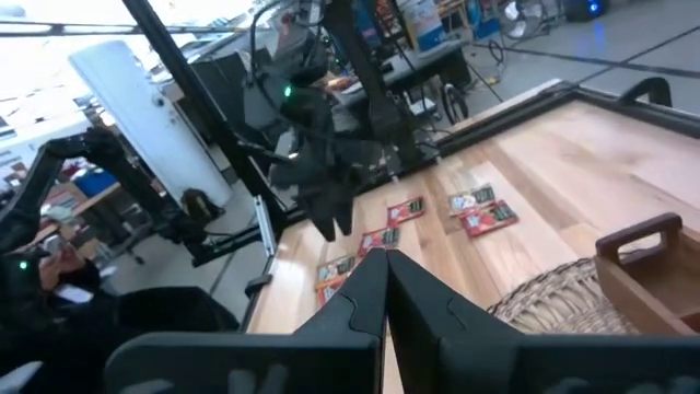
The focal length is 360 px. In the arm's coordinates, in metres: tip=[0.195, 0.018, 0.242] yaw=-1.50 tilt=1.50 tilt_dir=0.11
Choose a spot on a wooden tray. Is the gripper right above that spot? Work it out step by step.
Wooden tray: at (650, 278)
Spot straight below the gripper: below the picture
Offset right in the picture: about 0.184 m
Offset up in the picture: about 0.177 m
Picture right, in the arm's axes = (cos(yaw), sin(yaw)) = (cos(-1.50), sin(-1.50)) = (0.071, -0.997)
Picture up, in the arm's axes = (-sin(yaw), cos(yaw)) = (0.997, 0.071)
Move = offset right * picture right + offset up * picture up = 0.184 * (0.071, -0.997) + 0.177 * (0.997, 0.071) = (0.190, -0.171) m
New position = tip + move = (0.195, 0.018) + (0.190, -0.171) = (0.385, -0.153) m
Length of the move = sqrt(0.190^2 + (-0.171)^2) = 0.256 m
Lined up (within 0.02 m)? 0.256 >= 0.02, so no
